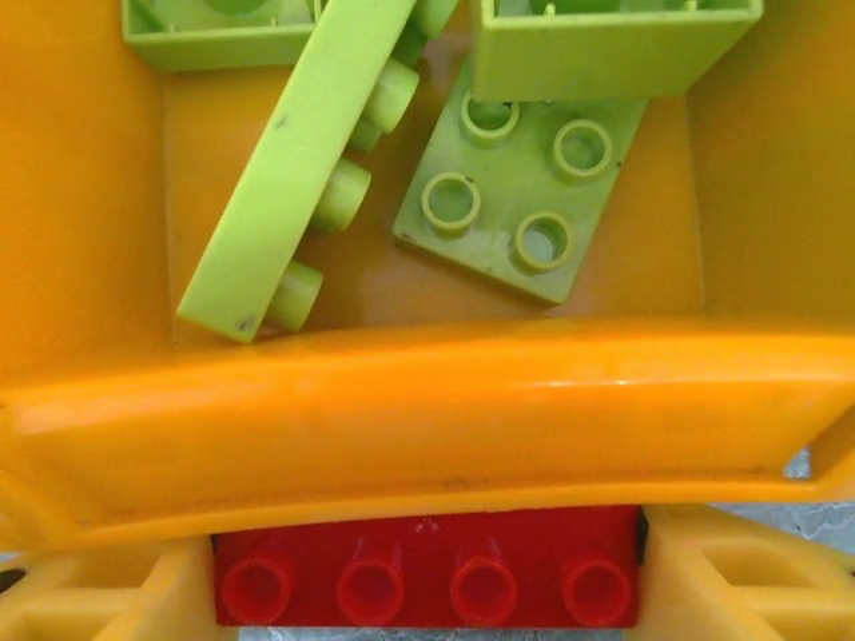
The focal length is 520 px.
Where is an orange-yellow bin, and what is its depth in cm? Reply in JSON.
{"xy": [704, 366], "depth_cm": 5.3}
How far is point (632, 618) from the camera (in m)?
0.071
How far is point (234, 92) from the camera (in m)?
0.096
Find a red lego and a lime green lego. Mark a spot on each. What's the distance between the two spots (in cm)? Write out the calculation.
Red lego: pixel (529, 568), depth ≈ 6.9 cm
Lime green lego: pixel (505, 199), depth ≈ 8.6 cm
Gap across the image ≈ 5.3 cm
Depth gap = 8.6 - 6.9 = 1.7 cm
Distance = √(gap across the image² + depth gap²) = √(5.3² + 1.7²) = 5.6 cm
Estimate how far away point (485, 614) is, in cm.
6.6
